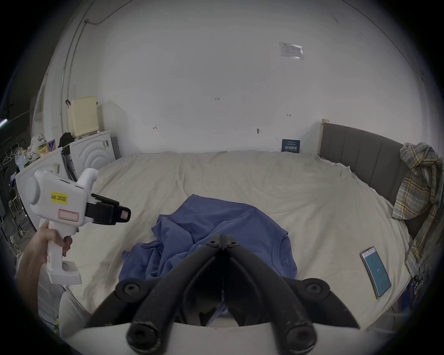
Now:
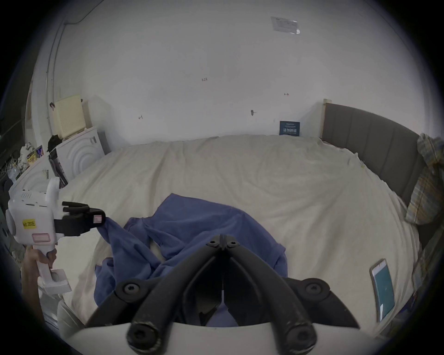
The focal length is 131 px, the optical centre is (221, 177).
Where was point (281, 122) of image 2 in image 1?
[283, 140]
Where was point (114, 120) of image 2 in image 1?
[128, 127]
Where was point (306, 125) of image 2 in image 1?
[305, 143]
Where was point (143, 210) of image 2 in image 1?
[166, 209]
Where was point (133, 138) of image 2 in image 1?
[145, 146]
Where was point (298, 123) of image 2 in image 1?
[298, 141]
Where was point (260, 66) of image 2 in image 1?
[266, 89]
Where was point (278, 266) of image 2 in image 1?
[283, 243]
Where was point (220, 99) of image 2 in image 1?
[230, 117]
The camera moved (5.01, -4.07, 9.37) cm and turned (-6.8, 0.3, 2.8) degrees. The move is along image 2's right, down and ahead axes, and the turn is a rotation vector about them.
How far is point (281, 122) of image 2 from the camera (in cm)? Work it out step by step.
In image 1: (283, 140)
Lens distortion: too large to triangulate
Estimated depth ≈ 90.4 cm
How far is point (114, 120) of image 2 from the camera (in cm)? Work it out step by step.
In image 1: (128, 127)
Lens distortion: too large to triangulate
Estimated depth ≈ 100.0 cm
